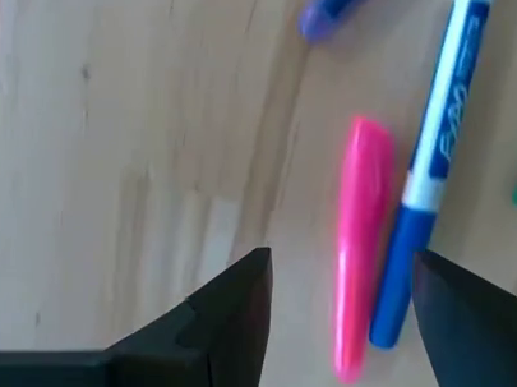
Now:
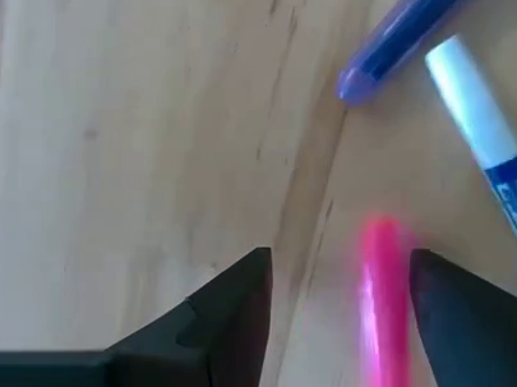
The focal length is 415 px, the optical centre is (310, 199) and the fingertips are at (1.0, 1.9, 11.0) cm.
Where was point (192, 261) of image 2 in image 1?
[176, 186]
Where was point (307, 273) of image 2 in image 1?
[279, 190]
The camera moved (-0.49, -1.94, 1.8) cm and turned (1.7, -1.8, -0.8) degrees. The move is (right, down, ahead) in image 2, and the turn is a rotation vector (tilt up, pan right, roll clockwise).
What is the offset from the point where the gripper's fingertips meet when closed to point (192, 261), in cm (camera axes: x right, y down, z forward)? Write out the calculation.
In image 1: (176, 186)
Lens distortion: small
Without the rotation = (176, 186) rotated by (-1.7, 1.8, 0.8) degrees = (190, 197)
Shift in y = 197 - 261 = -64 px
Pixels from centre = 197 - 199 = -2 px
Depth = (focal length * move down - pixels from centre * move ahead) / shift = (415 * (-1.94) - (-2) * 1.8) / (-64) = (-805.1 - (-3.6)) / (-64) = -801.5 / (-64) = 12.5 cm
Right of the camera = (x - centre x) * depth / focal length = (192 - 310) * 12.5 / 415 = -3.6 cm
Down from the camera = (y - centre y) * depth / focal length = (261 - 199) * 12.5 / 415 = 1.9 cm
Offset = (right, down, depth) - fingertips = (-3.6, 1.9, 12.5) - (1.0, 1.9, 11.0) = (-4.6, 0.0, 1.5) cm
Is that point where the fingertips would close? maybe
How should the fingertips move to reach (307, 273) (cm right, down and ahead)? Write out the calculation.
In image 1: (279, 190)
Lens distortion: small
Without the rotation = (279, 190) rotated by (-1.7, 1.8, 0.8) degrees = (292, 202)
Shift in y = 202 - 273 = -71 px
Pixels from centre = 202 - 199 = 3 px
Depth = (focal length * move down - pixels from centre * move ahead) / shift = (415 * (-1.94) - 3 * 1.8) / (-71) = (-805.1 - 5.4) / (-71) = -810.5 / (-71) = 11.4 cm
Right of the camera = (x - centre x) * depth / focal length = (307 - 310) * 11.4 / 415 = -0.1 cm
Down from the camera = (y - centre y) * depth / focal length = (273 - 199) * 11.4 / 415 = 2.0 cm
Offset = (right, down, depth) - fingertips = (-0.1, 2.0, 11.4) - (1.0, 1.9, 11.0) = (-1.1, 0.1, 0.4) cm
Is that point where the fingertips would close? yes
